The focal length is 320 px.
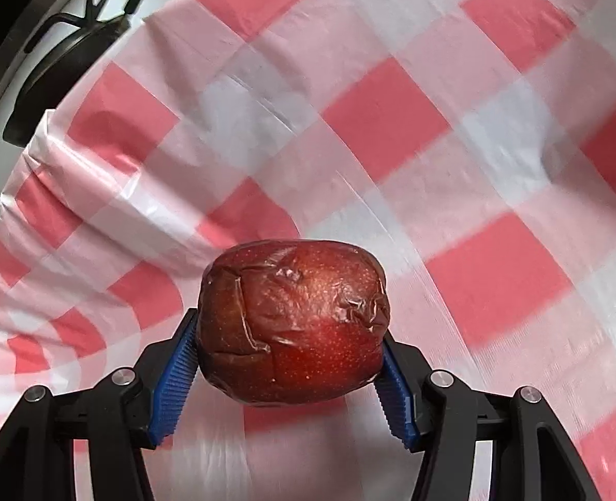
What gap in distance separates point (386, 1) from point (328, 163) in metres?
0.103

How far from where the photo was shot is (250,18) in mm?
128

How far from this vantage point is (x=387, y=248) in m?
0.171

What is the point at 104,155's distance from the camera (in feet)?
0.524

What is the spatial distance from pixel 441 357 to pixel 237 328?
86mm

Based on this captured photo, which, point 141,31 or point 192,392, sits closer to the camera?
point 141,31

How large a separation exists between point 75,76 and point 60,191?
30.4 centimetres

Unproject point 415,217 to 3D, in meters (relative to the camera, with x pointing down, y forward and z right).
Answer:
(-0.017, 0.169, 0.060)

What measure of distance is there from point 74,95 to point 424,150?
0.206m

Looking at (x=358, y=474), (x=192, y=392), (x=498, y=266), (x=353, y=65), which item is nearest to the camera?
(x=358, y=474)

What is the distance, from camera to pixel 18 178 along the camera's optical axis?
0.152 metres

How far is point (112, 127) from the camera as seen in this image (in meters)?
0.151

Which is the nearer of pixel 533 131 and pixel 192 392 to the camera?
pixel 533 131

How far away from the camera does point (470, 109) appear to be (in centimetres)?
14.9

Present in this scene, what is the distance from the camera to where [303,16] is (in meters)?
0.131

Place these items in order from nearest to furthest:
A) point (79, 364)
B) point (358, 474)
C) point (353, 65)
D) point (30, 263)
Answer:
point (358, 474) → point (353, 65) → point (30, 263) → point (79, 364)

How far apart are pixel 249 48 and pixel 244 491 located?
0.723 feet

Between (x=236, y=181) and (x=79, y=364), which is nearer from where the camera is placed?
(x=236, y=181)

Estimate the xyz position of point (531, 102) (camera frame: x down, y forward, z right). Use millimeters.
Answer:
(-79, 132, 127)

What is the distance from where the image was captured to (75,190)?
16.3 centimetres

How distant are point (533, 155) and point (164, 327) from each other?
0.282 metres

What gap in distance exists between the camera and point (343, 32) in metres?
0.140

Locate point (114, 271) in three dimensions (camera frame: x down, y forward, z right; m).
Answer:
(0.019, 0.222, -0.154)
